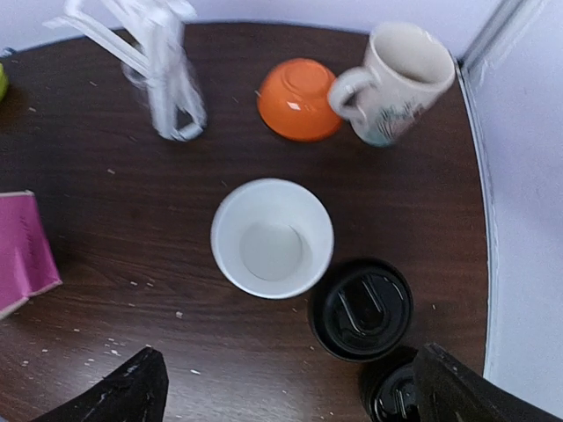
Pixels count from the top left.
If a horizontal line swept up the image from its bottom edge, which would it touch first, the cream mug or the black lid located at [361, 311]?

the black lid

If you rotated this photo by 180 degrees, would the black lid be the higher of the two, compared with the cream mug?

yes

Should the camera swing left or right to bring the cream mug toward the centre of the view?

right

Suppose the cream mug gets nudged to the left in the picture; would it end up more centred?

yes

If a wipe transition reveals the image starting from the left edge, is the gripper revealed after or before the black lid?

before

